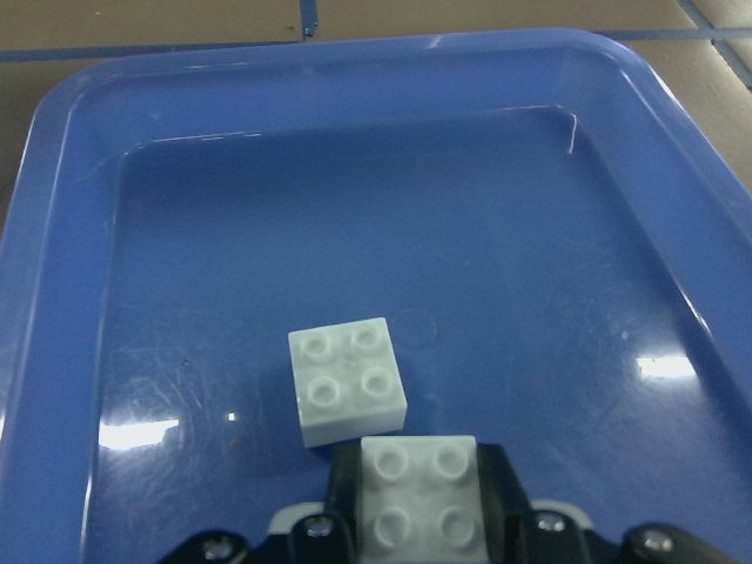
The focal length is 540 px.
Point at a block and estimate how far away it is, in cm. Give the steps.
Pixel: (346, 373)
Edge pixels: (296, 390), (398, 373)
Apparent span = sqrt((398 - 296)**2 + (390 - 373)**2) = 103 px
Actual span ~ 3.2 cm
Distance = focal length * actual span / apparent span = 540 * 3.2 / 103 = 16.8 cm
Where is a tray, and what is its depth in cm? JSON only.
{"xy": [510, 194], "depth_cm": 24.1}
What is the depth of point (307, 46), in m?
0.246
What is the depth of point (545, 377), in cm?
19.0
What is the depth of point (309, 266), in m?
0.214
